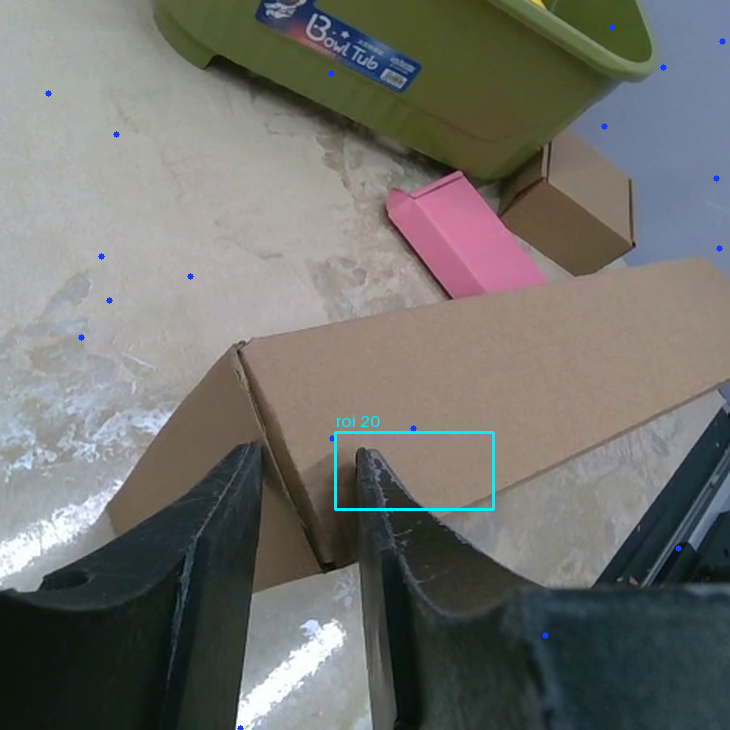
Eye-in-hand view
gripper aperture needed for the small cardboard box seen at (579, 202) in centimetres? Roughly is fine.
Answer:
12
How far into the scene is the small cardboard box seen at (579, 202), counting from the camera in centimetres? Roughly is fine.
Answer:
53
